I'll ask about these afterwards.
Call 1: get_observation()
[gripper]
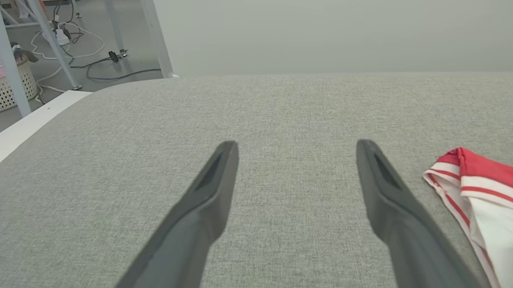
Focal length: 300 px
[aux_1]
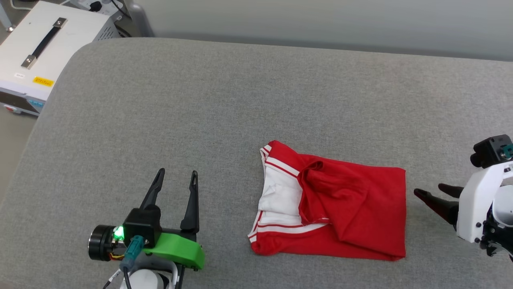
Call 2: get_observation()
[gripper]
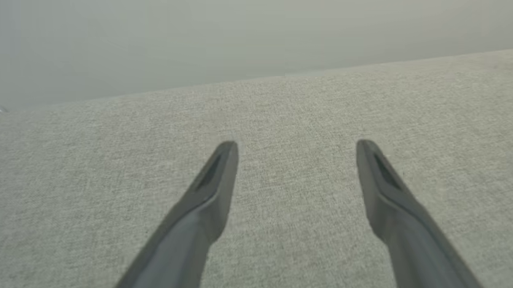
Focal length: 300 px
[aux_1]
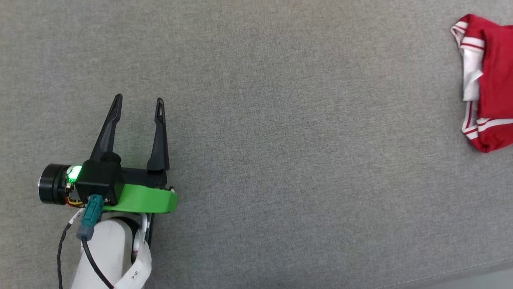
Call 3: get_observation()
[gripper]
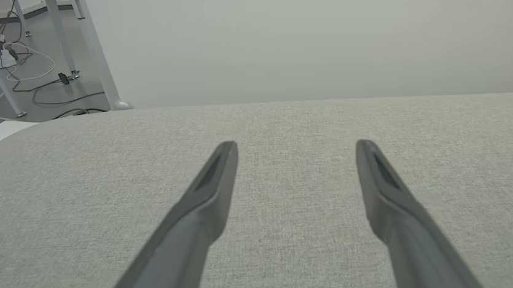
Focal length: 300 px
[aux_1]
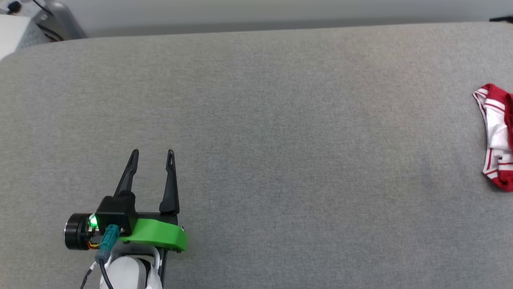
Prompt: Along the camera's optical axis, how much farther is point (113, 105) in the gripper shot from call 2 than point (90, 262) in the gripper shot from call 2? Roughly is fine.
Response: Close to 0.13m.

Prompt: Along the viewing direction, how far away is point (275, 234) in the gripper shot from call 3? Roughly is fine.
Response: 0.22m.

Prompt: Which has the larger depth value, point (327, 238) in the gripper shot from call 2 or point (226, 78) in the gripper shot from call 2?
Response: It's point (226, 78) in the gripper shot from call 2.

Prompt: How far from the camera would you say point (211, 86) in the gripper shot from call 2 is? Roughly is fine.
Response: That's 0.29m.

